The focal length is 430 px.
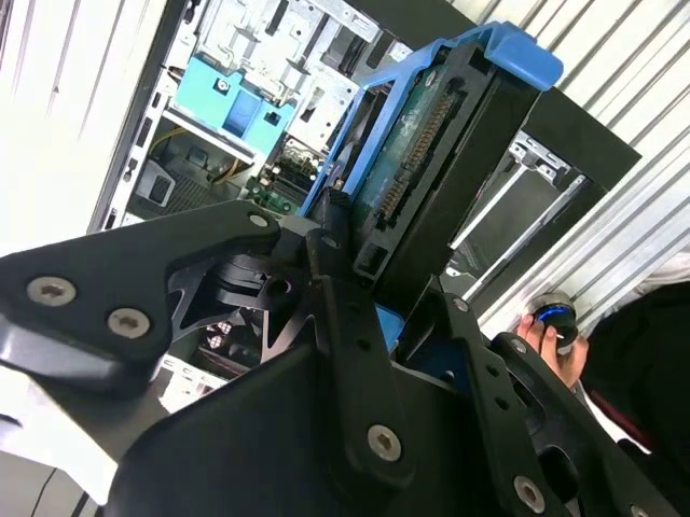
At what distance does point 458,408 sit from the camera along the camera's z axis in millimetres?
87

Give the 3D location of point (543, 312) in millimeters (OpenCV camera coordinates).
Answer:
(285, 80, 604)

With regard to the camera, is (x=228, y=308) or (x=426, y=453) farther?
(x=228, y=308)

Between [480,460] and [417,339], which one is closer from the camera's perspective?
[480,460]

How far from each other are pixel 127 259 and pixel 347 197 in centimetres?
9.1

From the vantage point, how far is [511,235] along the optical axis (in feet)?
1.306

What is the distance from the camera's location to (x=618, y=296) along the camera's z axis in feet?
2.036

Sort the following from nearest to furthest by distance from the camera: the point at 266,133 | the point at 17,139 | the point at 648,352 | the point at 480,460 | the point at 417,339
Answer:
the point at 480,460 → the point at 417,339 → the point at 266,133 → the point at 17,139 → the point at 648,352

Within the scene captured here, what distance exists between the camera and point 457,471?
73 mm

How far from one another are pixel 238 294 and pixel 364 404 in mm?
51

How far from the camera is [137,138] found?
33.8cm

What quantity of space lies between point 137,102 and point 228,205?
0.267m

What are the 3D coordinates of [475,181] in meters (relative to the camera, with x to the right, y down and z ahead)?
(0.036, -0.020, 0.114)

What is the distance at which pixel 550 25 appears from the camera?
1.451 feet

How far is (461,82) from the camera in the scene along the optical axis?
111mm

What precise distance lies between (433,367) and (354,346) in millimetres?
38

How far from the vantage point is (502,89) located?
0.107 m

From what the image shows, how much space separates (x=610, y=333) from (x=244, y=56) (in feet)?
3.023

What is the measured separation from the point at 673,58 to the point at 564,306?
0.322 meters

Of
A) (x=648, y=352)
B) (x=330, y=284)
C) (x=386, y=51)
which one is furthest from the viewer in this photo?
(x=648, y=352)

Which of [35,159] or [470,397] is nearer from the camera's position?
[470,397]

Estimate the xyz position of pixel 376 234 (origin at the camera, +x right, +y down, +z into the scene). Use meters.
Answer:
(0.009, -0.006, 0.119)

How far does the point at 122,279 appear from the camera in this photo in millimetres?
73
